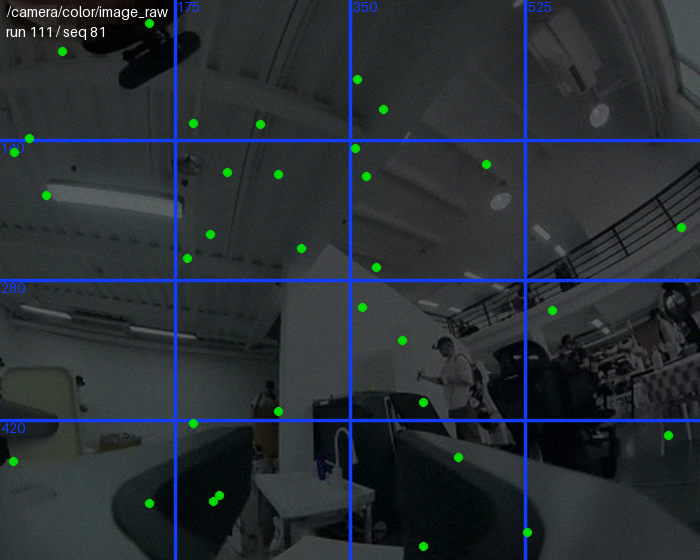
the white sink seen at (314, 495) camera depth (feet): 3
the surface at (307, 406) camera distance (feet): 6
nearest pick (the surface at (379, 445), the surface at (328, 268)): surface at (379, 445)
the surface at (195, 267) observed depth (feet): 8
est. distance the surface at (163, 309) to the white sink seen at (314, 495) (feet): 13
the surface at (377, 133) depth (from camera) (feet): 4
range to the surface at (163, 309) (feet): 11
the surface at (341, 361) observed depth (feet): 10
